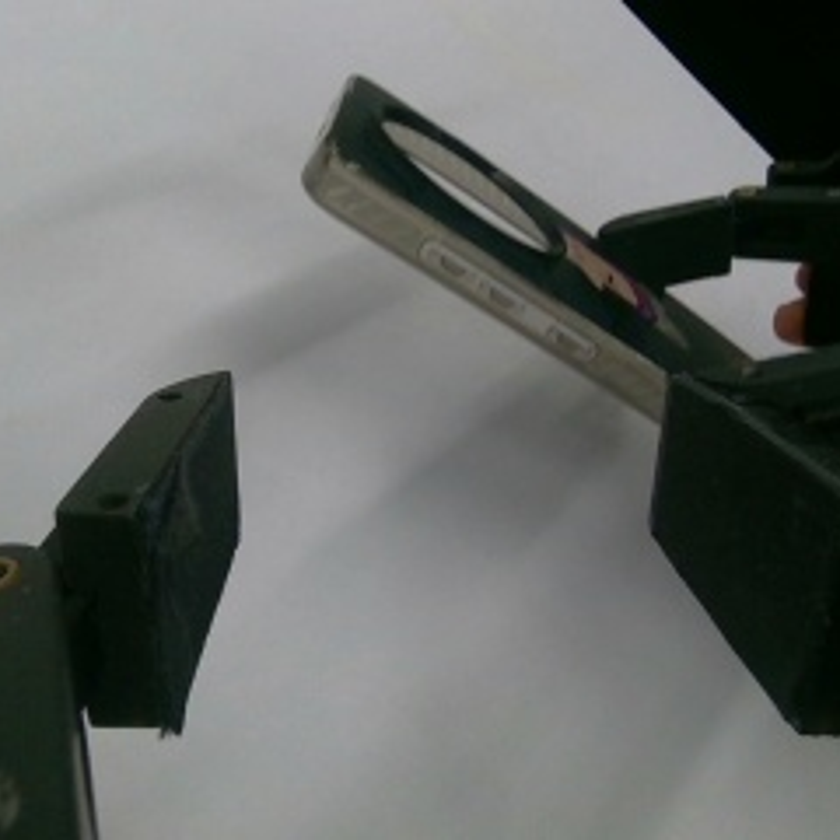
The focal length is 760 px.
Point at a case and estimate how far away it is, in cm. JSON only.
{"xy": [470, 246], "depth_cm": 15.0}
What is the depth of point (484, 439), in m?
0.25
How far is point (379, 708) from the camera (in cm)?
19.6
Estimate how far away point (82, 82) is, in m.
0.25
